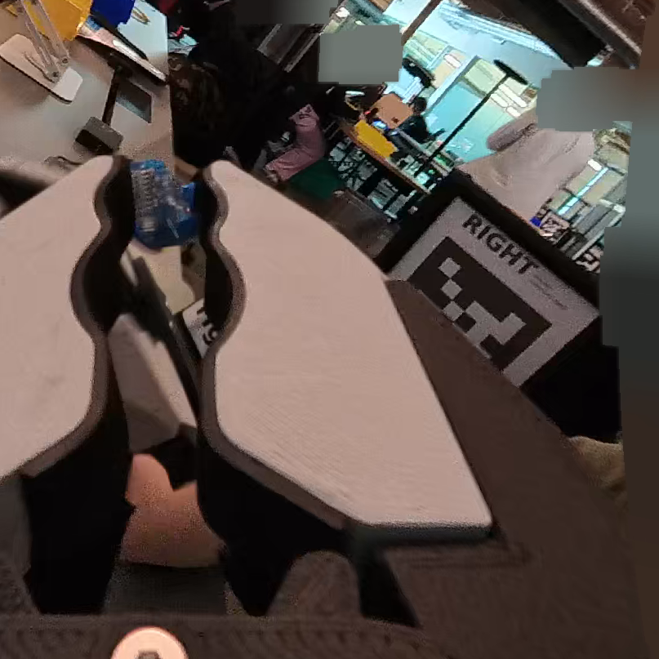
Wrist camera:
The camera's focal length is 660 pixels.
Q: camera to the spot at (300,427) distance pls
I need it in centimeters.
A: About 7.8 cm
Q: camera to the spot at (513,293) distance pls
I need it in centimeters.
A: About 85.0 cm
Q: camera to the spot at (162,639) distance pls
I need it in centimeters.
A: About 5.6 cm
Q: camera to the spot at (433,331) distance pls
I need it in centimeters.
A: About 9.3 cm
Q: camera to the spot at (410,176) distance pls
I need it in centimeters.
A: About 490.5 cm
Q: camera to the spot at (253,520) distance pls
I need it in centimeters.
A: About 7.5 cm
